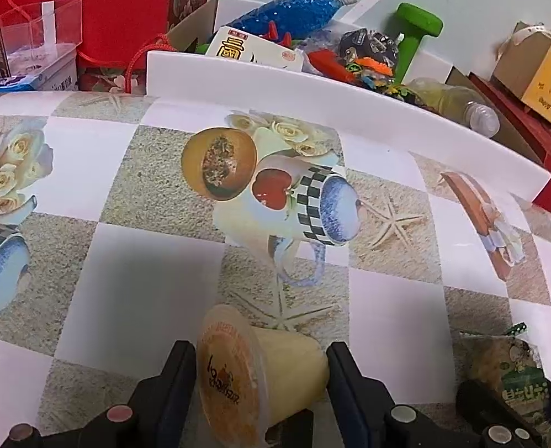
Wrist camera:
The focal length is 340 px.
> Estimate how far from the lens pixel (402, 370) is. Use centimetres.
13.6 centimetres.
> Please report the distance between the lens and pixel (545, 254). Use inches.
8.8 inches.
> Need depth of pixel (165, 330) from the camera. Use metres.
0.124 metres.
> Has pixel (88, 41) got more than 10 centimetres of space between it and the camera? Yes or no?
Yes.
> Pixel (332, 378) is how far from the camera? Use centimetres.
10.1 centimetres.
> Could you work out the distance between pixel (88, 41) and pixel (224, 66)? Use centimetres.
20.5 centimetres.
